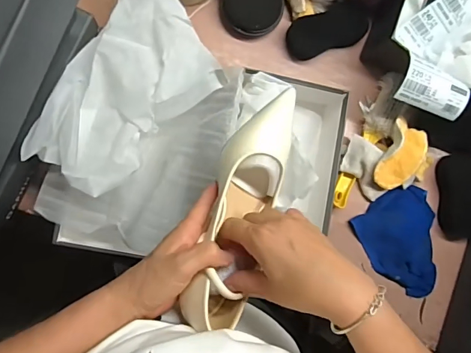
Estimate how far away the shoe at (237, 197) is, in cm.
42.7
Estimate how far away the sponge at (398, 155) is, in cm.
64.0
